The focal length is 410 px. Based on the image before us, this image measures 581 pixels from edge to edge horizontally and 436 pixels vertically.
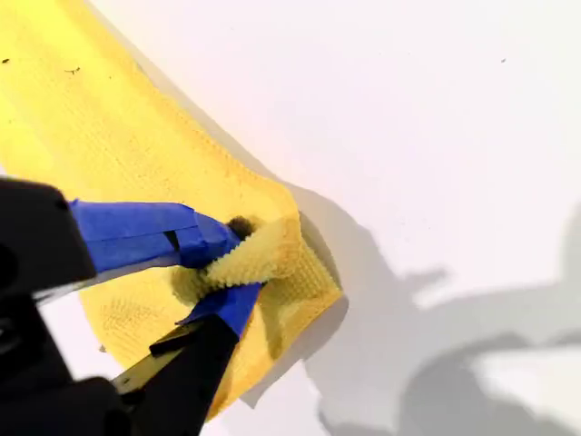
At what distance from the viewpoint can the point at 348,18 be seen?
130 millimetres

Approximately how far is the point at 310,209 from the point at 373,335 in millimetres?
51

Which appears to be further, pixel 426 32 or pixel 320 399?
pixel 320 399

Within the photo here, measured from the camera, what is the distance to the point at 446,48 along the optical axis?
11.9cm

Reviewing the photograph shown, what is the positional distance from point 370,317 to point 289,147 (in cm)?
6.9

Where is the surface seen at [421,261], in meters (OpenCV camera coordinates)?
(0.043, 0.014, 0.136)

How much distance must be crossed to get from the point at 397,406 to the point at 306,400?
1.52 inches

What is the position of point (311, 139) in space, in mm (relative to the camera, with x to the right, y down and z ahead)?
(7, -28, 147)

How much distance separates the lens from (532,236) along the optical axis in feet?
0.391

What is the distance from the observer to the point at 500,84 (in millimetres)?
114

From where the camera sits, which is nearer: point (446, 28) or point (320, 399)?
point (446, 28)

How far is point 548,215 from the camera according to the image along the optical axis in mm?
116

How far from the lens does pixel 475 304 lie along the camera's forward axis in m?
0.131

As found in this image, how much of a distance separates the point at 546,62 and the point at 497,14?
1.8 cm

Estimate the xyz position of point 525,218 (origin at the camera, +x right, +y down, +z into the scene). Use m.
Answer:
(0.067, 0.000, 0.119)

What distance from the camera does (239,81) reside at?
156mm

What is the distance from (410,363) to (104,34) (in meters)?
0.181

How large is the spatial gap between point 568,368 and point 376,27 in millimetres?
116

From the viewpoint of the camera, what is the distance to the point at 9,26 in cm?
18.7

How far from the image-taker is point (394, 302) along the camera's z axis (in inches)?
5.63
